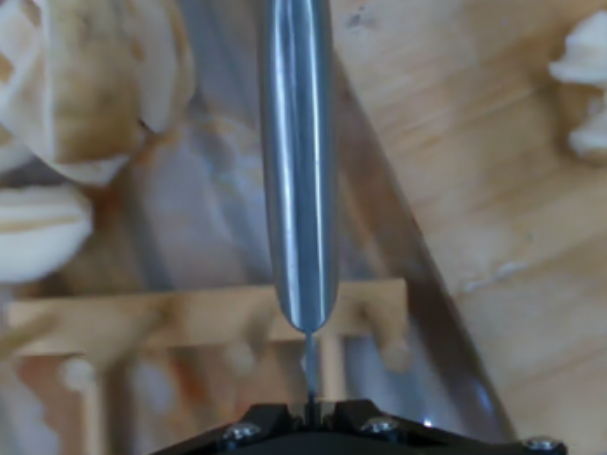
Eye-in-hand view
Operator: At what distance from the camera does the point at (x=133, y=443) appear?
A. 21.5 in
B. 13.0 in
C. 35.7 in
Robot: B.
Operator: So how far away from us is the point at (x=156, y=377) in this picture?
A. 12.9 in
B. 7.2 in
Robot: A.
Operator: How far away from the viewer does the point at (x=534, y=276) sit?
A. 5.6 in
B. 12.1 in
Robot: B.
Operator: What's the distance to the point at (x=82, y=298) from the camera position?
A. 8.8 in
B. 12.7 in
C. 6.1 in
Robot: B.
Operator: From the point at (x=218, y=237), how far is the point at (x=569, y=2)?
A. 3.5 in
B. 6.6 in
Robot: B.
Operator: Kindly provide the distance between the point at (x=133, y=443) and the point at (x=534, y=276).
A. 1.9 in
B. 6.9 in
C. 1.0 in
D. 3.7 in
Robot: B.
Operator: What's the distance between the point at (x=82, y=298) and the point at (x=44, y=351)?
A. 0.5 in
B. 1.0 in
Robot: B.
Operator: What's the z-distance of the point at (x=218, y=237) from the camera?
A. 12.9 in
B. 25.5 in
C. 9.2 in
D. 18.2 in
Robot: A.
